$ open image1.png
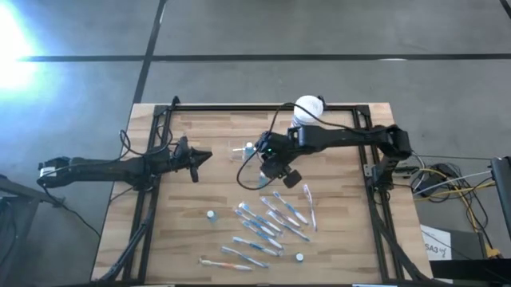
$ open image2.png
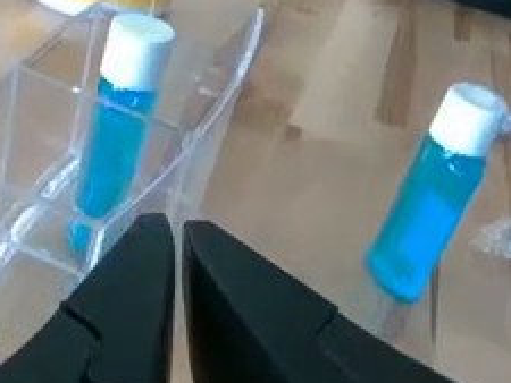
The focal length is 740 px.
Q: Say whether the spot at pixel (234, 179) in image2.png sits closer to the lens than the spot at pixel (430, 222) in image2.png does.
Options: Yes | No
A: No
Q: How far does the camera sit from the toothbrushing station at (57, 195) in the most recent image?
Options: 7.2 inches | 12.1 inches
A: 12.1 inches
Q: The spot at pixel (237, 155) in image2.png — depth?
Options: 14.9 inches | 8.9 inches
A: 14.9 inches
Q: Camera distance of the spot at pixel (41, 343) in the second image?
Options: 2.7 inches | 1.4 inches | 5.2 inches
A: 2.7 inches
